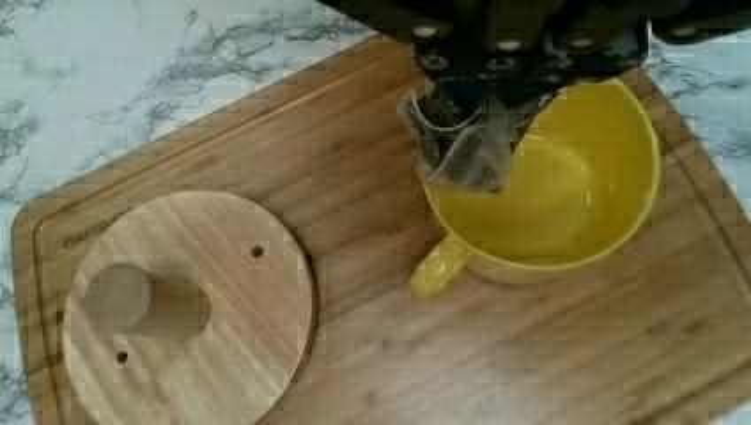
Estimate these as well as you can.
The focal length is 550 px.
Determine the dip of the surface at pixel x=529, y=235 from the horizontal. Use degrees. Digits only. 3
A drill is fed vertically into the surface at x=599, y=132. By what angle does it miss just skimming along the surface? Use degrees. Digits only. 2
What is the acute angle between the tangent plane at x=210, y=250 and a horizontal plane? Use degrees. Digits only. 1
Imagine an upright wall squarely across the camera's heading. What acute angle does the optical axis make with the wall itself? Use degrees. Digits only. 18
